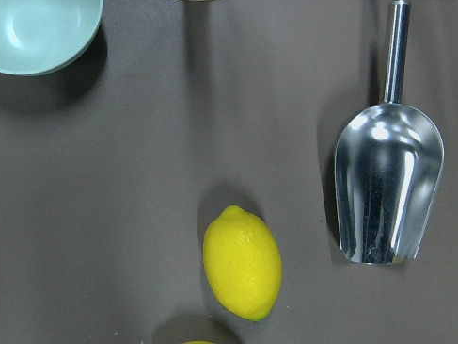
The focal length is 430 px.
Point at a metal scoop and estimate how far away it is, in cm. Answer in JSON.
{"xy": [389, 150], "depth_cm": 39.1}
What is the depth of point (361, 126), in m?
0.391
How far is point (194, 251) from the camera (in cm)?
39.9
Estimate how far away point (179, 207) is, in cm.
40.5
